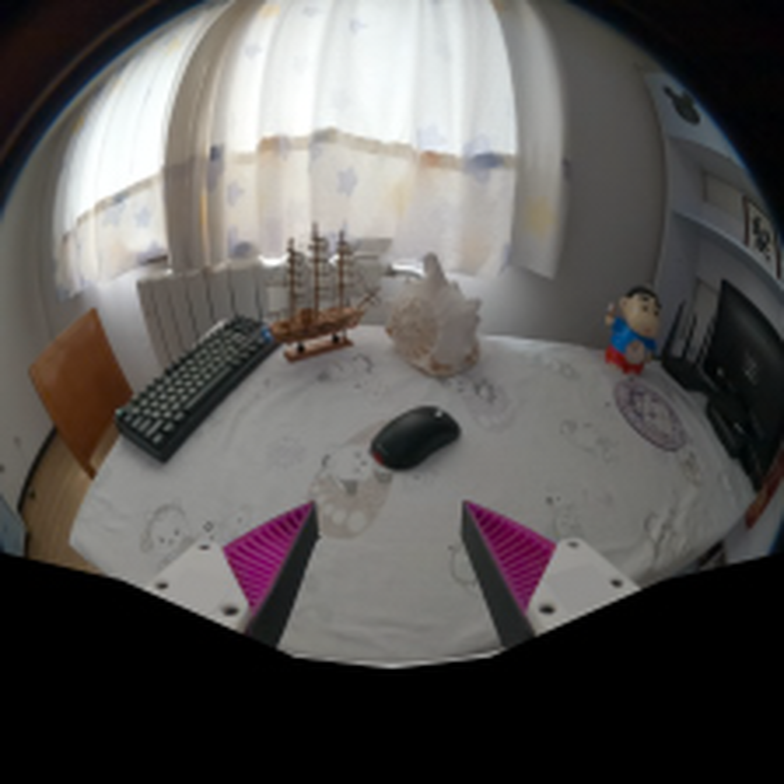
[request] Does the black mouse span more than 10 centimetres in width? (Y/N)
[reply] N
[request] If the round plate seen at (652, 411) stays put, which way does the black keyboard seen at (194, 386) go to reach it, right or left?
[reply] right
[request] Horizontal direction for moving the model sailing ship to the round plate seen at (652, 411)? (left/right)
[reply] right
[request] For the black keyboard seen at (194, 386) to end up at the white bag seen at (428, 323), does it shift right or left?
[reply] right
